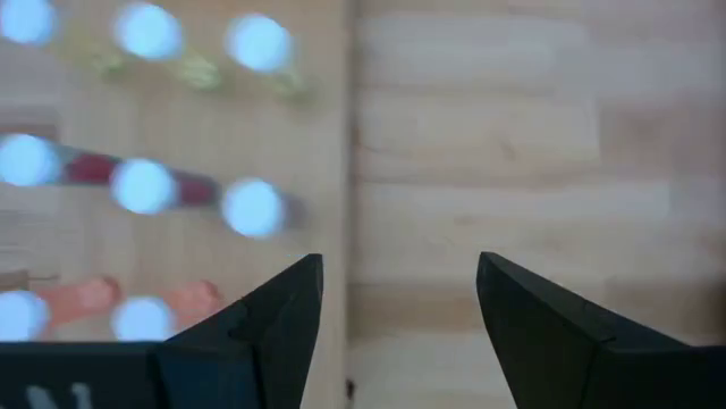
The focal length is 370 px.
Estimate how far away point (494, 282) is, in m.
0.092
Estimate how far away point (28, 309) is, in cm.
19.0
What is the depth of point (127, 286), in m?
0.250
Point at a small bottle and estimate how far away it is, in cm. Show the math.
Location: (152, 189)
Edges: (156, 213), (169, 168)
Apparent size = √((169 − 156)² + (213 − 168)²) = 47 px
Real size ≈ 2.5 cm
Depth = focal length × real size ÷ apparent size = 370 × 2.5 ÷ 47 = 19.7 cm
